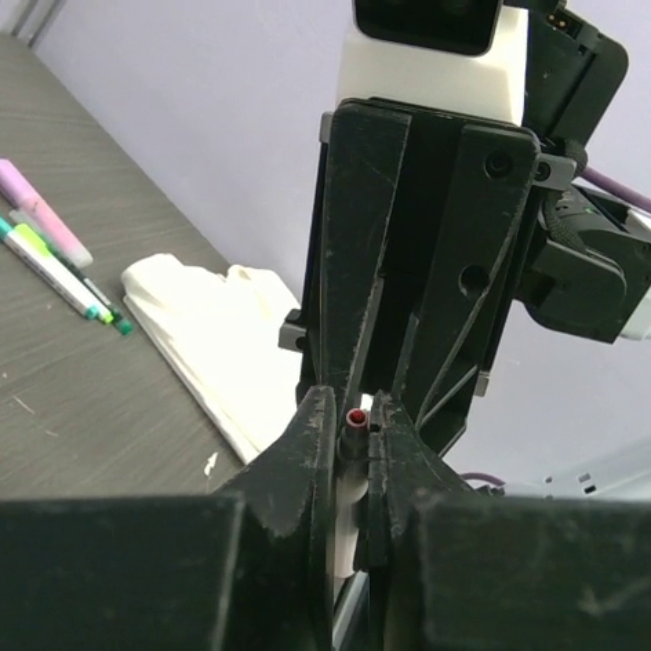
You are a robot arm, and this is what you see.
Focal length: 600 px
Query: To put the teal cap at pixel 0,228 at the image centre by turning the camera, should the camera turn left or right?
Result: Left
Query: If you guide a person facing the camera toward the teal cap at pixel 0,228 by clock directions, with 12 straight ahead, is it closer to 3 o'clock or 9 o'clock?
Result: 3 o'clock
